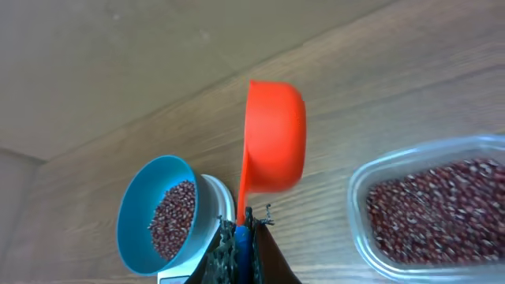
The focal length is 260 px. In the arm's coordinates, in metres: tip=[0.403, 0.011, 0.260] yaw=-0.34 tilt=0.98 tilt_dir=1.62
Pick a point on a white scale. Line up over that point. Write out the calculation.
White scale: pixel (222, 192)
Going straight down, the gripper lands at: (361, 253)
Gap right in the picture: about -0.194 m
Gap up in the picture: about 0.093 m
Picture right, in the arm's axes = (cos(yaw), sin(yaw)) = (cos(-0.34), sin(-0.34)) = (0.943, -0.333)
Picture up, in the arm's axes = (-sin(yaw), cos(yaw)) = (0.333, 0.943)
Move = gap right * picture right + gap up * picture up = -0.194 * (0.943, -0.333) + 0.093 * (0.333, 0.943) = (-0.152, 0.152) m
Target = tip + move = (0.403, 0.011) + (-0.152, 0.152) = (0.251, 0.163) m
Length of the move = sqrt((-0.152)^2 + 0.152^2) = 0.215 m
Lined up already (within 0.02 m)? 0.215 >= 0.02, so no
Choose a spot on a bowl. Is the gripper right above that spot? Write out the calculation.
Bowl: pixel (167, 170)
Going straight down, the gripper lands at: (361, 253)
Gap right in the picture: about -0.270 m
Gap up in the picture: about 0.128 m
Picture right, in the arm's axes = (cos(yaw), sin(yaw)) = (cos(-0.34), sin(-0.34)) = (0.943, -0.333)
Picture up, in the arm's axes = (-sin(yaw), cos(yaw)) = (0.333, 0.943)
Move = gap right * picture right + gap up * picture up = -0.270 * (0.943, -0.333) + 0.128 * (0.333, 0.943) = (-0.212, 0.211) m
Target = tip + move = (0.403, 0.011) + (-0.212, 0.211) = (0.191, 0.222) m
Length of the move = sqrt((-0.212)^2 + 0.211^2) = 0.299 m
Lined up (within 0.02 m)? 0.299 >= 0.02, so no
